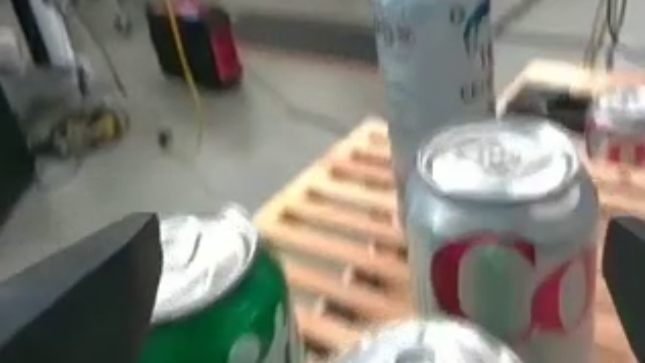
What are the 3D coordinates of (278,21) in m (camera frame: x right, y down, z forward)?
(-0.263, -0.960, 3.898)

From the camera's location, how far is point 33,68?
348.5 cm

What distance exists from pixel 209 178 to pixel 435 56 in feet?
7.497

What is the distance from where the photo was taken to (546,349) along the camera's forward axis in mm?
223

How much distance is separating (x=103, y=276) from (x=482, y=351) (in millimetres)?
97

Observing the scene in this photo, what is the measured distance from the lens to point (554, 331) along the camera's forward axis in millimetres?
219

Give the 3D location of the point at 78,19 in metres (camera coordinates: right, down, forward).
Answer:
(-1.637, -1.089, 4.356)

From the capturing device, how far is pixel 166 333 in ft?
0.599

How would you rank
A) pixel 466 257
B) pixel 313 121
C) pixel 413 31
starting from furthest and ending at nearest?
pixel 313 121
pixel 413 31
pixel 466 257

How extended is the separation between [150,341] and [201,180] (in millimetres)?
2383

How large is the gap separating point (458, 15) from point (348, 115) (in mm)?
2502

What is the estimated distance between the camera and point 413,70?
12.14 inches

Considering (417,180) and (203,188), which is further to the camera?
(203,188)

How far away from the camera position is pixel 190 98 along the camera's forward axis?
3.184 m

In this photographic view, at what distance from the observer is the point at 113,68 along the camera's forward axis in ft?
11.911

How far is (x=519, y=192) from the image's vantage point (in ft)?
0.666

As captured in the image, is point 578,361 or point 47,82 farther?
point 47,82

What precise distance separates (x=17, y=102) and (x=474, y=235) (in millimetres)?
3312

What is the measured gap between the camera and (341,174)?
1.633ft

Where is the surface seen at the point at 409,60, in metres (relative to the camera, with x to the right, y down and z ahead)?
(0.041, -0.057, 0.307)

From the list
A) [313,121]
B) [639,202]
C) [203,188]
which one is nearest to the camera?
[639,202]

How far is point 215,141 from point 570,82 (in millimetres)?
2056

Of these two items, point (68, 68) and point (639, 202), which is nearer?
point (639, 202)
